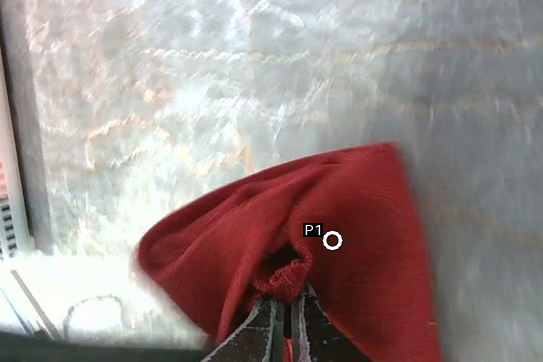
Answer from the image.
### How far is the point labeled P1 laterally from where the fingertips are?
Right: 0.5 inches

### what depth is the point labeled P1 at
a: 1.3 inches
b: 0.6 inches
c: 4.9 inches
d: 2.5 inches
c: 4.9 inches

